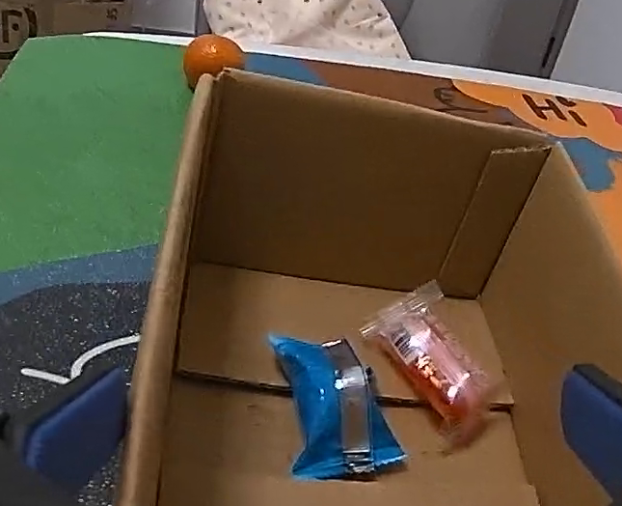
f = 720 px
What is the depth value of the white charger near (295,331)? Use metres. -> Not in frame.
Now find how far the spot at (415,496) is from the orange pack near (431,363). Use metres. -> 0.055 metres.
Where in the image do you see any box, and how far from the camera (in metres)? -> (594,252), 0.255 metres
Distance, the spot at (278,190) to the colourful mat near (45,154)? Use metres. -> 0.160 metres.
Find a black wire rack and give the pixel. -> Not found.
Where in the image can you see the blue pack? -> (339,407)
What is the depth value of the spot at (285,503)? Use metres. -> 0.245 metres.
